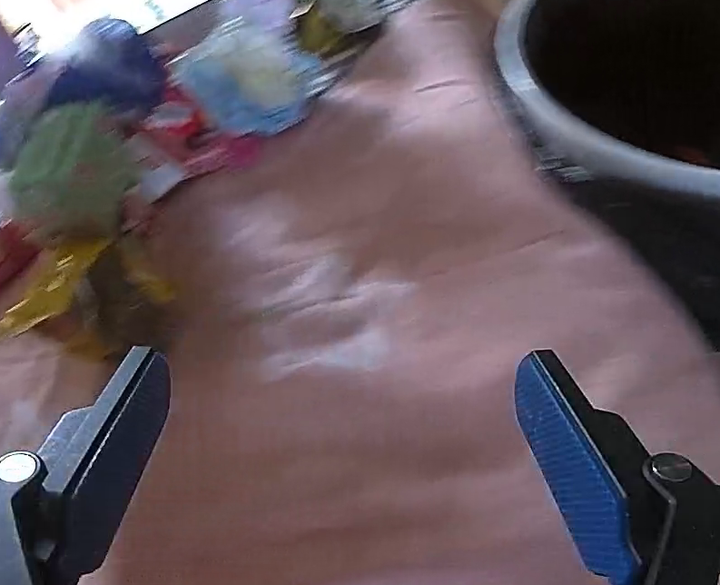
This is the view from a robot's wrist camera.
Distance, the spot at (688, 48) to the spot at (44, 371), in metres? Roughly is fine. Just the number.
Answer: 0.39
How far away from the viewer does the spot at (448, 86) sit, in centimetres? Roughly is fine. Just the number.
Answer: 24
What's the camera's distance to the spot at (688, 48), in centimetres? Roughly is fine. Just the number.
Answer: 26
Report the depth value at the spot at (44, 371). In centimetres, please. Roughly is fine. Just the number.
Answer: 24
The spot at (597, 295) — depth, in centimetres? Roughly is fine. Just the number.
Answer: 16
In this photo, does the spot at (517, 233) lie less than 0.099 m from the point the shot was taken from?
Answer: no
